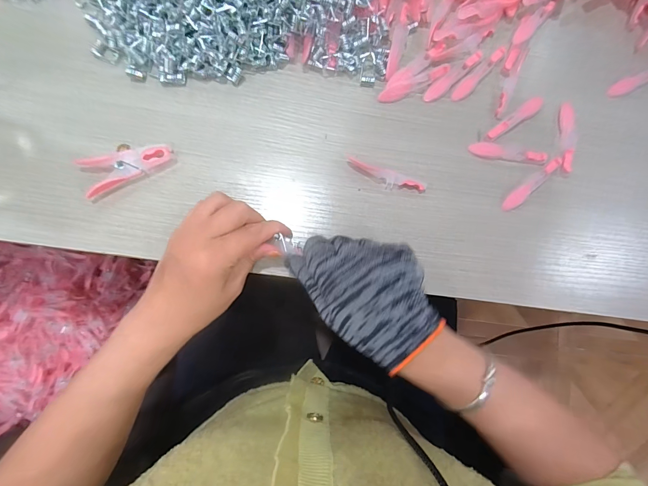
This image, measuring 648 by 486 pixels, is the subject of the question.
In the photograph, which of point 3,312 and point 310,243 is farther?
point 3,312

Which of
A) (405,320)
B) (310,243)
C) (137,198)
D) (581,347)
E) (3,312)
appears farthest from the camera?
(581,347)

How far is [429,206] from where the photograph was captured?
0.322 meters

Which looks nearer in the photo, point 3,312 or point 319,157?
point 319,157

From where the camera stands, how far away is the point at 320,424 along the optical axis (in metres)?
0.277

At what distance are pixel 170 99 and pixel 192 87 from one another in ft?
0.076

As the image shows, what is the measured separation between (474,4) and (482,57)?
0.052 metres

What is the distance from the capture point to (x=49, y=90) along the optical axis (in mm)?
326

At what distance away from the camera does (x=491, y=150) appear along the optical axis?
12.91 inches

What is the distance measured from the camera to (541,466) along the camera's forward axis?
9.84 inches

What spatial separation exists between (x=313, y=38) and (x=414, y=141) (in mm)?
136

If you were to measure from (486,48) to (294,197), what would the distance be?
0.257 metres

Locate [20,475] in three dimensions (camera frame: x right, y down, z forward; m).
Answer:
(-0.229, 0.177, 0.262)

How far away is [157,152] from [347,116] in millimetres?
179

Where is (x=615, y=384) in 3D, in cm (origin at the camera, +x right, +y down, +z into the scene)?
(99.6, 48.2, 106.0)

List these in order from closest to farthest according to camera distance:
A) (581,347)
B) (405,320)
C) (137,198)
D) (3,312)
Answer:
(405,320) → (137,198) → (3,312) → (581,347)

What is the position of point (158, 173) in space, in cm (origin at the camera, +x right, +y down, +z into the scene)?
(-14.9, -6.3, 31.7)

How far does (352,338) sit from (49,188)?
302 mm

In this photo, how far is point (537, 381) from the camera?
1.043 meters

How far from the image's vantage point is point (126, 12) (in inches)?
12.84

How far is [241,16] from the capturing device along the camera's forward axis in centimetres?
30.5

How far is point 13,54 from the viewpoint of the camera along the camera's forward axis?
0.329m

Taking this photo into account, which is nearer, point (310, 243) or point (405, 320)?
point (405, 320)
